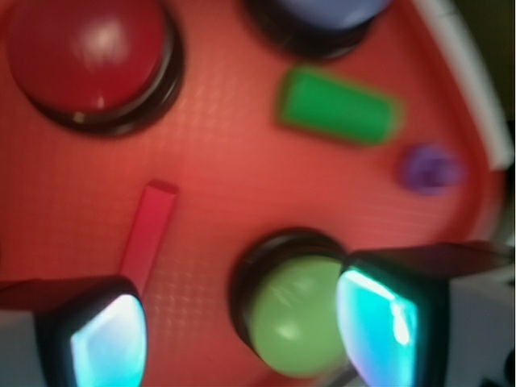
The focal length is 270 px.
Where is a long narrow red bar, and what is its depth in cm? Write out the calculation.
Location: (160, 193)
Edges: (130, 231), (161, 241)
Apparent size = sqrt((161 - 130)^2 + (241 - 231)^2) = 33 px
Actual size: about 1.4 cm
Distance from the camera = focal length * actual size / apparent size = 270 * 1.4 / 33 = 11.5 cm
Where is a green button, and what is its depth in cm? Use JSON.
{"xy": [293, 326], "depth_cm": 13.6}
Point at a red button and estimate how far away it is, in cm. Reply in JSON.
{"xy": [83, 56], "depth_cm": 10.2}
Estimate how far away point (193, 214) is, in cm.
15.2
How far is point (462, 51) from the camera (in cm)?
17.7
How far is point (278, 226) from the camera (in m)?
0.162
